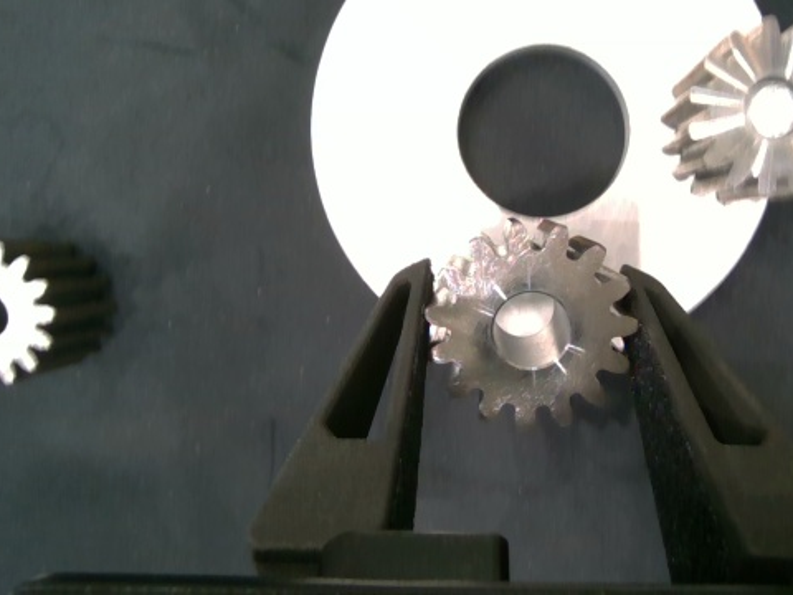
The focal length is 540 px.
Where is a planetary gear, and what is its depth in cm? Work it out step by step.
Pixel: (33, 304)
Opposite edges: (32, 242), (32, 372)
Span in pixels = 372 − 242 = 130 px
True span ≈ 3.9 cm
Distance = focal length × true span ÷ span in pixels = 540 × 3.9 ÷ 130 = 16.2 cm
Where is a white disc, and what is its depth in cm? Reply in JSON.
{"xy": [410, 48], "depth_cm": 15.3}
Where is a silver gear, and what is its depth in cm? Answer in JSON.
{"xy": [764, 106], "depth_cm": 12.3}
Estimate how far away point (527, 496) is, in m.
0.177
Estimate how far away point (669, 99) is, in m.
0.151
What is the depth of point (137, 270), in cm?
17.2
